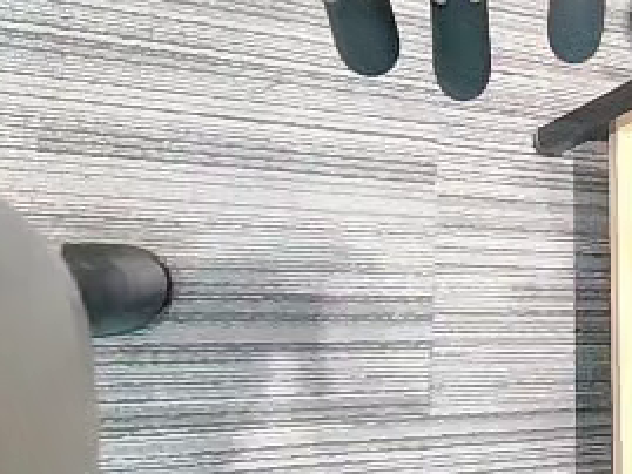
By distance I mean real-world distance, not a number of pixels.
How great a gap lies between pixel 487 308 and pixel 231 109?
271mm

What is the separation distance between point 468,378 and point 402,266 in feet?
0.37

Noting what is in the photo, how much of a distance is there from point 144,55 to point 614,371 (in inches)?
17.27

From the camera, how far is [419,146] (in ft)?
2.01

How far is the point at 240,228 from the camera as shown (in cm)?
57.9

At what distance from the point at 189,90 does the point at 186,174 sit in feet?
0.22

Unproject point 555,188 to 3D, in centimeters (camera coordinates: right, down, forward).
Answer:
(22.4, -4.5, 63.8)

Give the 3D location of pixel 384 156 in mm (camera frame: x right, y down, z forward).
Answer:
(58, -70, 607)

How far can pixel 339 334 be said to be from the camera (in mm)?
587

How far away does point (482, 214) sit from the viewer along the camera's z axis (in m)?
0.62

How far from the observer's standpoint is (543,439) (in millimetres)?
612

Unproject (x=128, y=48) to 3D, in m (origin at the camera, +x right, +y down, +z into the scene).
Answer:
(-0.136, -0.144, 0.576)

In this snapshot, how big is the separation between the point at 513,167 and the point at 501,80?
8.3 centimetres

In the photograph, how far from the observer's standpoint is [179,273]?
1.861ft

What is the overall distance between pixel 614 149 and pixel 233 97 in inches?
12.17

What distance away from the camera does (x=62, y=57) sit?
1.858 feet

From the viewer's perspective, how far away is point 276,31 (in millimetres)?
598

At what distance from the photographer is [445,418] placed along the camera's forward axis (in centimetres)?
59.7
